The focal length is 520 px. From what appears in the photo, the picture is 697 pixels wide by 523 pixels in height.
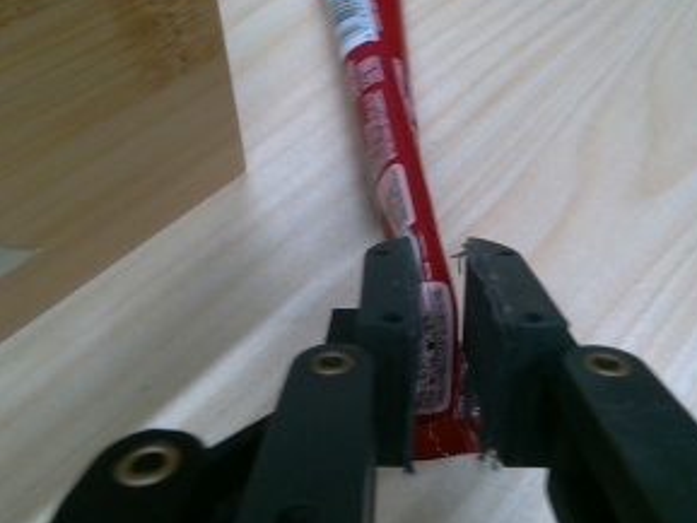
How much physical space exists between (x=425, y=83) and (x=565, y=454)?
0.383 ft

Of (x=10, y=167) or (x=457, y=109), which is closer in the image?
(x=10, y=167)

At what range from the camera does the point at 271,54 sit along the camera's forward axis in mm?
152

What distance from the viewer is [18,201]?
0.090 m

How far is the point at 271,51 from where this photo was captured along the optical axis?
152 millimetres

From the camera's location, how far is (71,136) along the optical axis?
0.088 metres

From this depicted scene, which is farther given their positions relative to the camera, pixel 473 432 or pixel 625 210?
pixel 625 210

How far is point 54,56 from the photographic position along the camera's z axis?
0.077 metres

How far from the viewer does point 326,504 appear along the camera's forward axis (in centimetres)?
4.7

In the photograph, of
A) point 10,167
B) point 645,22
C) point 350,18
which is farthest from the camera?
point 645,22

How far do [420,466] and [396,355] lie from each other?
46 mm

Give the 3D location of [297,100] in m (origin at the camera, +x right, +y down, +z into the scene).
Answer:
(-0.014, -0.045, 0.145)

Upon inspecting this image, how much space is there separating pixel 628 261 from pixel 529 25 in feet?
0.283

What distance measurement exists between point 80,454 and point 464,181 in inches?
4.18

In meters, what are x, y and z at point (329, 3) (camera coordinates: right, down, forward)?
(-0.006, -0.078, 0.158)

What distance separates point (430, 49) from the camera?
0.517 ft

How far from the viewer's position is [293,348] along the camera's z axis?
11.6 cm

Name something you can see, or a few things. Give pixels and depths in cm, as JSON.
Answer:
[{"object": "red sachet", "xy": [394, 186], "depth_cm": 11.3}]
